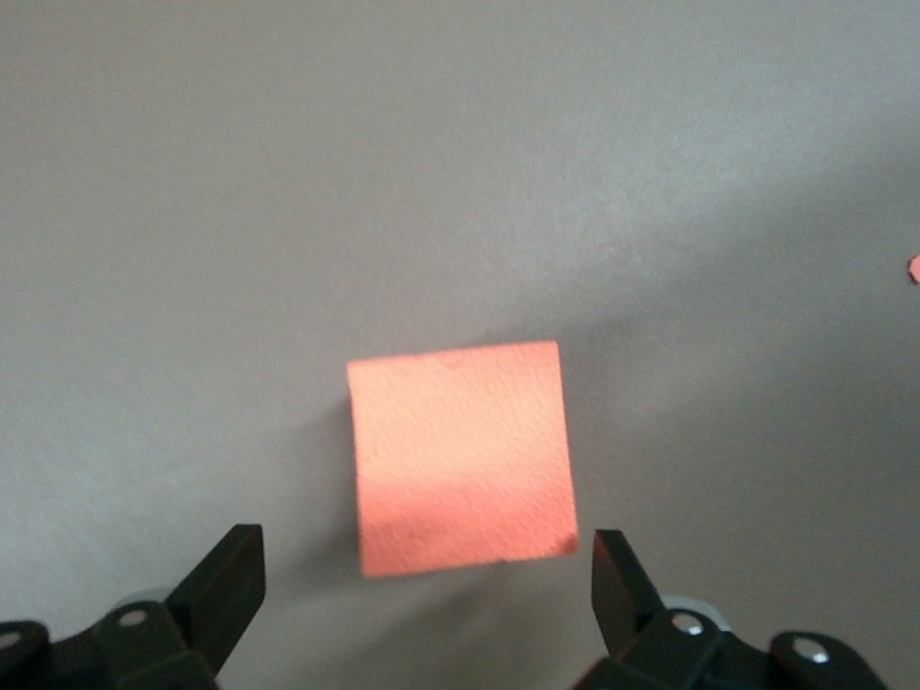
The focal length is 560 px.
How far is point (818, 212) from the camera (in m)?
0.23
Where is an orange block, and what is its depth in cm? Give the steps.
Position in the image: (462, 446)
Edge pixels: (448, 350), (471, 562)
Apparent size = √((471 - 448)² + (562 - 350)²) = 213 px
True size ≈ 5.7 cm
Depth = focal length · true size / apparent size = 560 · 5.7 / 213 = 15.0 cm
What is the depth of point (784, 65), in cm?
23.2
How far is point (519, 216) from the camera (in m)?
0.22
